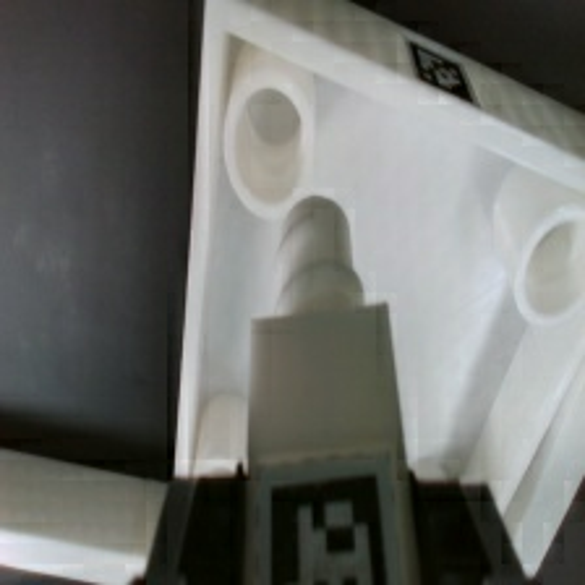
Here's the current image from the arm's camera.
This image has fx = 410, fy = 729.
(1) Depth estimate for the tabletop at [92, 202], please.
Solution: 18.9 cm.
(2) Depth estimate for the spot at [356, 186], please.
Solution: 18.0 cm.
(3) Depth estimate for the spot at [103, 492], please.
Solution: 24.5 cm.
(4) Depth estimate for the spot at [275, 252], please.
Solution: 19.3 cm.
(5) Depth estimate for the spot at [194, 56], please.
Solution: 16.5 cm.
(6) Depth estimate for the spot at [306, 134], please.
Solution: 14.5 cm.
